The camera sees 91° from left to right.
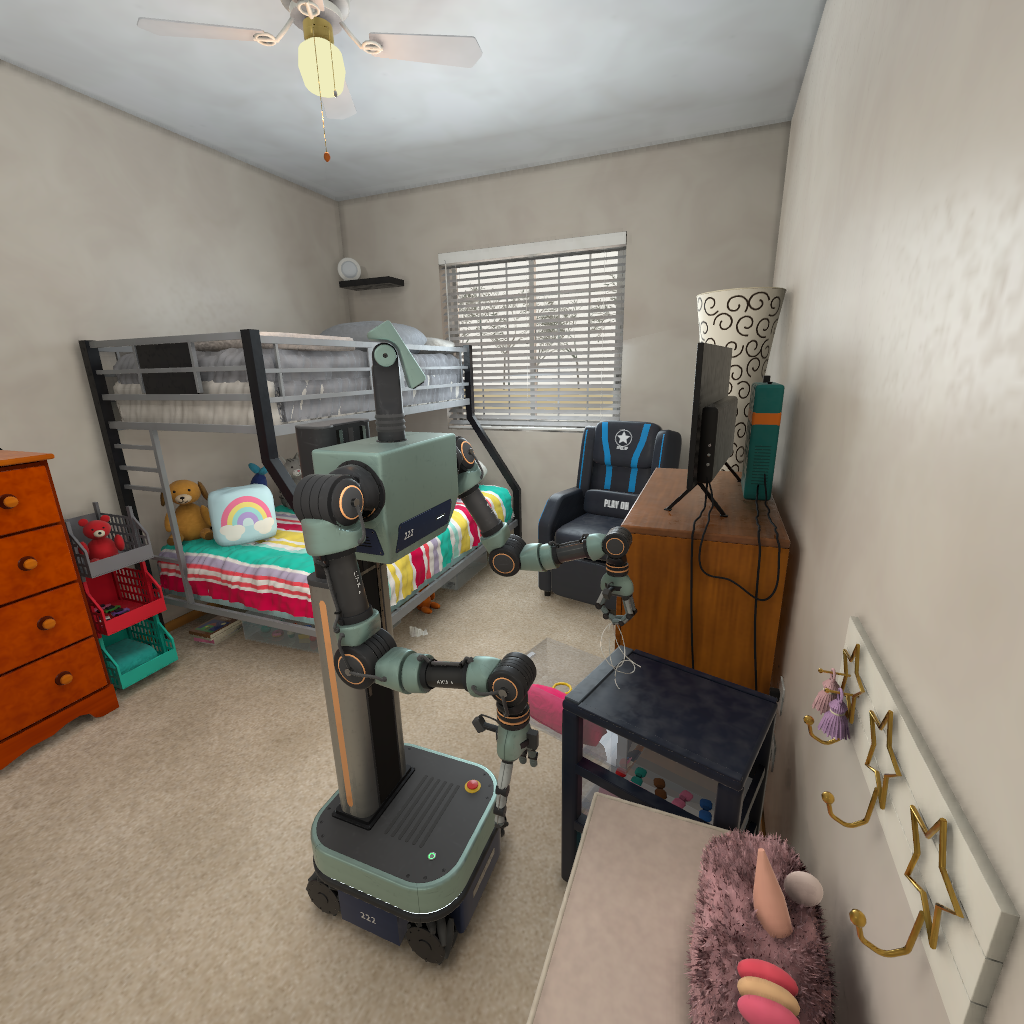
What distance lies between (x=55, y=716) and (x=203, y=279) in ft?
7.834

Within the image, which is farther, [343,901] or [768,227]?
[768,227]

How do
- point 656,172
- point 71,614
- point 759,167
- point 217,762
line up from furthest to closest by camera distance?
1. point 656,172
2. point 759,167
3. point 71,614
4. point 217,762

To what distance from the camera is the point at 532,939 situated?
1309mm

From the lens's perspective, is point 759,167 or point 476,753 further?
point 759,167

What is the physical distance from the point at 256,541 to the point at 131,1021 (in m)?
1.942

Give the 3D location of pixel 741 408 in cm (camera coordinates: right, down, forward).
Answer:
(103.6, -46.7, 224.7)

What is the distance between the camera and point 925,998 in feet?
1.678

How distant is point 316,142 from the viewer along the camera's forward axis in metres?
2.877

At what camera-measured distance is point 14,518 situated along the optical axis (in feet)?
6.125

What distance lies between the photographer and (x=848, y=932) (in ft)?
2.454

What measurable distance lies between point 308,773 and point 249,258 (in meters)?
3.083

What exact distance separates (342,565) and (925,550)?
2.892 feet

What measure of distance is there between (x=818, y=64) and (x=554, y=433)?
7.568 feet

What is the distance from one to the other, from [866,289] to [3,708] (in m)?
3.007

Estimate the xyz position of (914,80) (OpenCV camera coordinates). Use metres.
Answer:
(0.645, -0.691, 0.798)

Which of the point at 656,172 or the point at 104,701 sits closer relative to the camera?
the point at 104,701

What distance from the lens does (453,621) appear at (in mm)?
2968

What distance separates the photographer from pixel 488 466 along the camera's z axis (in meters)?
4.006

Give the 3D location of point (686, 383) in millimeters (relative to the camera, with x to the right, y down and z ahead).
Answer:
(1156, -851, 3297)

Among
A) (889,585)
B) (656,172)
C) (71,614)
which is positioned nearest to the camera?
(889,585)

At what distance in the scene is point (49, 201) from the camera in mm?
2250

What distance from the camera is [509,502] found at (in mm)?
3744
